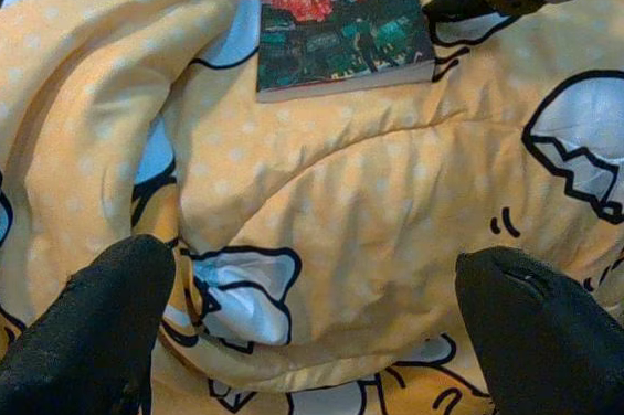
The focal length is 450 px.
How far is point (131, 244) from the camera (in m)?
0.09
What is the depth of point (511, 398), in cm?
7.9
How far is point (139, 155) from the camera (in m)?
0.31
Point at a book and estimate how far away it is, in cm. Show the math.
Pixel: (342, 30)
Opposite edges: (261, 32), (427, 32)
Apparent span = 427 - 261 = 166 px
Real span ≈ 14.3 cm
Distance from the camera = focal length · real span / apparent span = 450 · 14.3 / 166 = 38.8 cm
